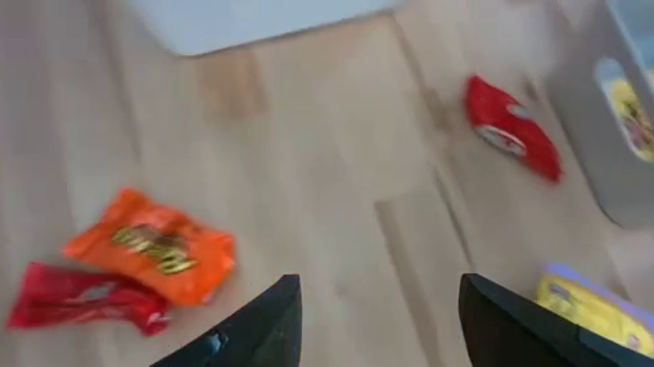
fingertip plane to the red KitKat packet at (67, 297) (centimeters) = 10.4
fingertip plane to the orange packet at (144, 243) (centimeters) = 11.7
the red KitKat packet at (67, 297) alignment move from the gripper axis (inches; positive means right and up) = [-6.6, -2.4]
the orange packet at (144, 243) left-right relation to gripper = left
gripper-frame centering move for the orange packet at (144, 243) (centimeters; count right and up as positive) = [-12.6, -3.5]
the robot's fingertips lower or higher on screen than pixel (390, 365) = higher
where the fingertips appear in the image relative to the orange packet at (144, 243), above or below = below
